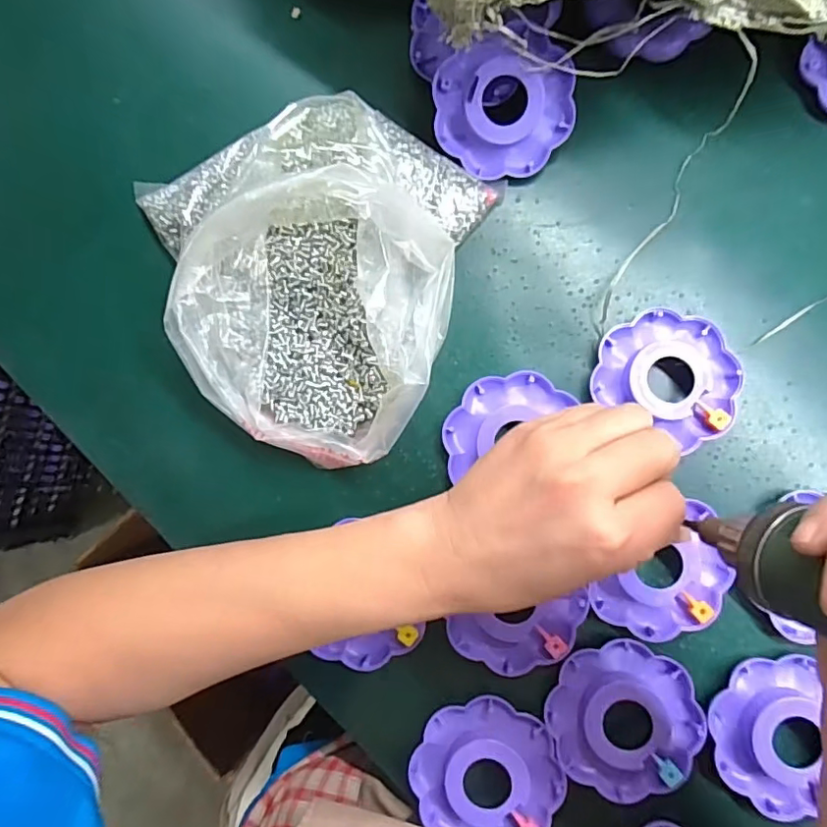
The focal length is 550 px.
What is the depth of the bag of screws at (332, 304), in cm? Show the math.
Edge pixels: (136, 182), (430, 380)
Physical span ≈ 21.2 cm
Span in pixels = √((430 - 136)² + (380 - 182)²) = 354 px
Distance = focal length × physical span / span in pixels = 550 × 21.2 / 354 = 32.9 cm
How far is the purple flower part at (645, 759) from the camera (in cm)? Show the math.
Edge pixels: (625, 638), (625, 805)
Physical span ≈ 9.5 cm
Span in pixels = 805 - 638 = 167 px
Distance = focal length × physical span / span in pixels = 550 × 9.5 / 167 = 31.3 cm
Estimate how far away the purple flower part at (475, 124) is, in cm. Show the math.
Edge pixels: (433, 105), (575, 105)
Physical span ≈ 8.8 cm
Span in pixels = 575 - 433 = 142 px
Distance = focal length × physical span / span in pixels = 550 × 8.8 / 142 = 34.1 cm
